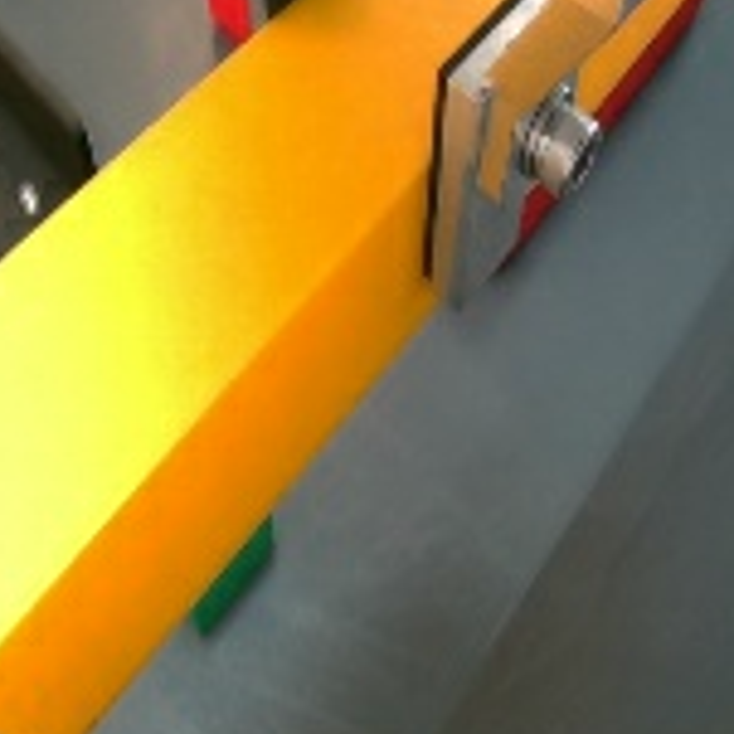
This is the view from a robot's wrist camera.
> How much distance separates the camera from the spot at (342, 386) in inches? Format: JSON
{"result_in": 5.4}
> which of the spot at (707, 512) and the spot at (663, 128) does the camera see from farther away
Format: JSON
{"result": "spot at (663, 128)"}
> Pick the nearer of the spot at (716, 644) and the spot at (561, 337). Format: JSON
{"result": "spot at (716, 644)"}
